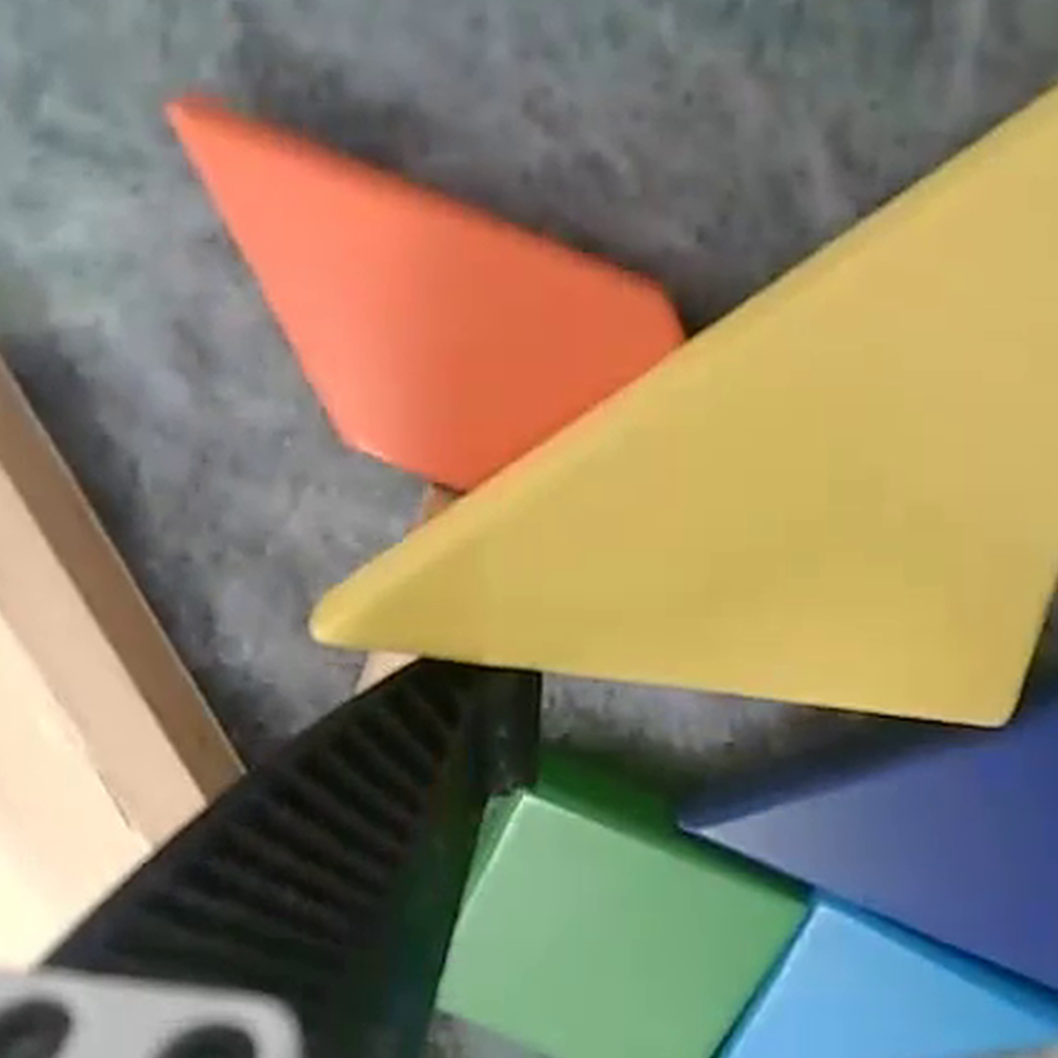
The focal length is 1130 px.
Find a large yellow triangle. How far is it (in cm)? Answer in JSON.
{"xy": [831, 486], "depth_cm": 11.3}
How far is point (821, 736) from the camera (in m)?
0.13
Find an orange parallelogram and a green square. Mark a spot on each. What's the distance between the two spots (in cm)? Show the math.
Orange parallelogram: at (423, 301), depth ≈ 11.1 cm
Green square: at (599, 926), depth ≈ 13.7 cm
Difference in the image plane ≈ 7.4 cm
Depth difference = 13.7 − 11.1 = 2.6 cm
Distance = √(difference in the image plane² + depth difference²) = √(7.4² + 2.6²) = 7.8 cm
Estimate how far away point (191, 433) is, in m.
0.12
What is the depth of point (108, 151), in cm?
11.0
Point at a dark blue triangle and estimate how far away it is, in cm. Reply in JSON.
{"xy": [959, 826], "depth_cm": 12.7}
